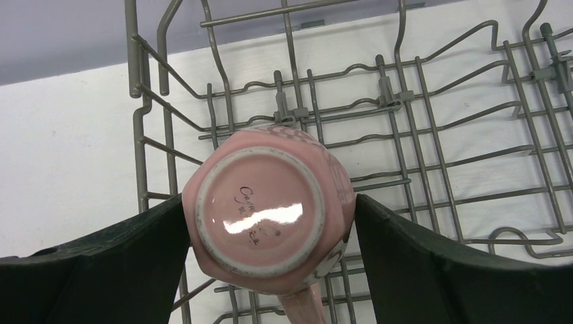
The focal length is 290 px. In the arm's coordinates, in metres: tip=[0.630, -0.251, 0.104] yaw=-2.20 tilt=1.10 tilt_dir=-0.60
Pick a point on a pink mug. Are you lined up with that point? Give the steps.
Pink mug: pixel (269, 199)
Going straight down, the gripper lands at: (274, 198)
Offset right in the picture ~ 0.002 m
Offset up in the picture ~ -0.005 m
Picture right, in the arm's axes = (cos(yaw), sin(yaw)) = (cos(-2.20), sin(-2.20)) = (-0.589, -0.808)
Picture up, in the arm's axes = (-sin(yaw), cos(yaw)) = (0.808, -0.589)
Move = offset right * picture right + offset up * picture up = 0.002 * (-0.589, -0.808) + (-0.005) * (0.808, -0.589) = (-0.005, 0.001) m
Goal = tip + move = (0.630, -0.251) + (-0.005, 0.001) = (0.625, -0.250) m
Distance to move = sqrt((-0.005)**2 + 0.001**2) = 0.005 m
Lined up (within 0.02 m)? 0.005 < 0.02, so yes
